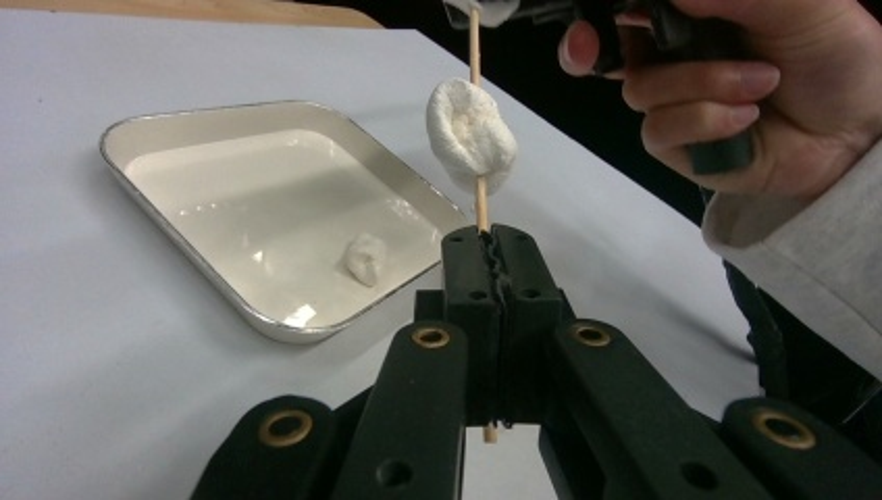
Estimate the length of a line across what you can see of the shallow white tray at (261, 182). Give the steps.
True size ~ 14.5 cm
Edge pixels: (199, 110), (384, 296)
Size in the image = sqrt((384 - 199)**2 + (296 - 110)**2) = 262 px
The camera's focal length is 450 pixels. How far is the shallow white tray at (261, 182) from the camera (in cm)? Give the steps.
Depth = focal length * true size / size in the image = 450 * 14.5 / 262 = 24.9 cm
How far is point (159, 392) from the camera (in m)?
0.155
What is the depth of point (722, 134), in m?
0.189
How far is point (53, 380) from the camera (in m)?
0.144
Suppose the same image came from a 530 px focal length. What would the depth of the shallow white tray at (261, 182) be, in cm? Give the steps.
Depth = focal length * true size / size in the image = 530 * 14.5 / 262 = 29.3 cm
